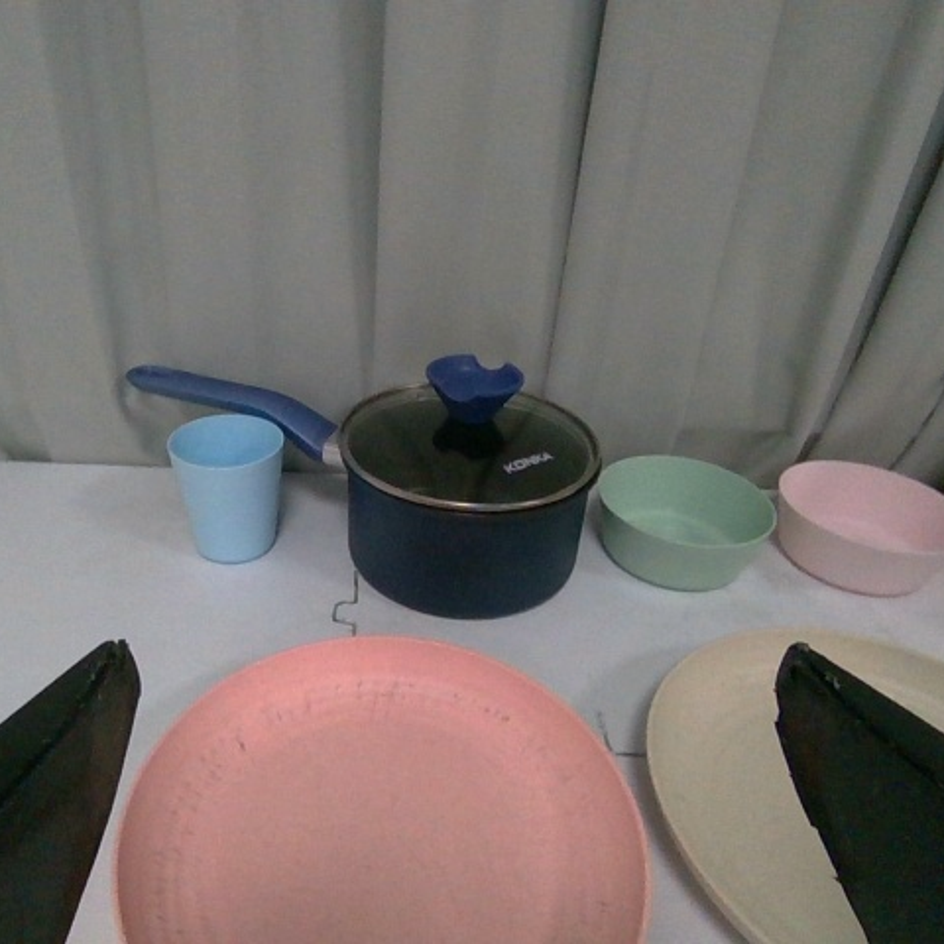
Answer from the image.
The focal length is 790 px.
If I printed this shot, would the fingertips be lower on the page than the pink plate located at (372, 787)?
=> no
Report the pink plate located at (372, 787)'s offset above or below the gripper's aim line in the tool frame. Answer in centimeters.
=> down: 25.6
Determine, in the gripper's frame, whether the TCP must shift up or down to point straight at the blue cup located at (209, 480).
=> down
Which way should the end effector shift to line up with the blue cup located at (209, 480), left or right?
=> left
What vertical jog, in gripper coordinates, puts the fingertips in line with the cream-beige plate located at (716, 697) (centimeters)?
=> down: 25.0
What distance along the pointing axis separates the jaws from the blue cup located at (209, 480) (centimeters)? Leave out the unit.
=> 35.9
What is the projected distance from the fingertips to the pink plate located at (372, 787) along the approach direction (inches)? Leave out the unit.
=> 7.2
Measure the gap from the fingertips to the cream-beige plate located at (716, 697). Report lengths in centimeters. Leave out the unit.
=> 39.2
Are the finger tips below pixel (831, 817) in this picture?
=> no
